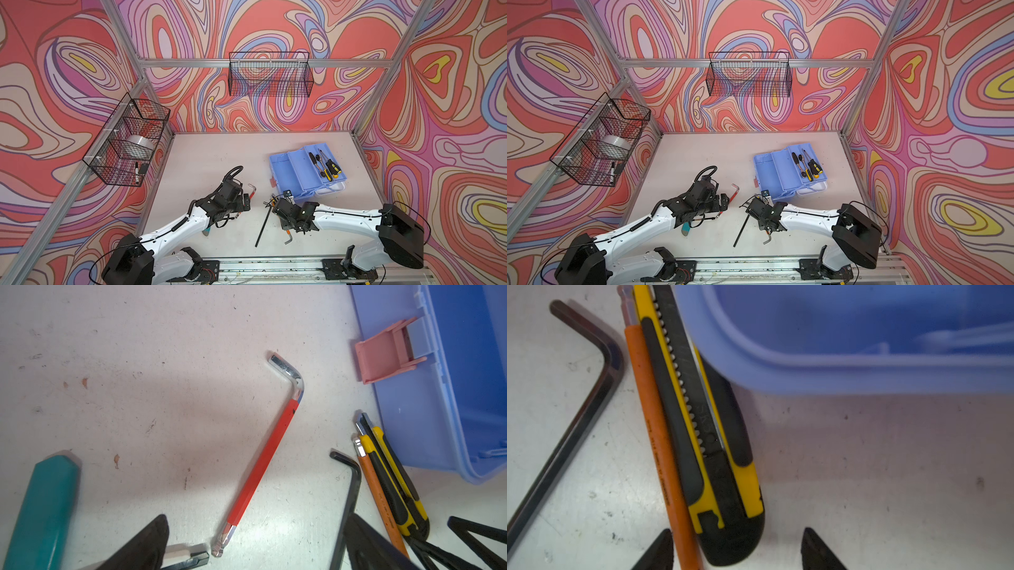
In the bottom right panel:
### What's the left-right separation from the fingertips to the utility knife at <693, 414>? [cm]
1.9 left

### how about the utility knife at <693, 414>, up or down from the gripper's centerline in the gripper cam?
up

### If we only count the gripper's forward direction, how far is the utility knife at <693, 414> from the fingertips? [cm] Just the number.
3.4

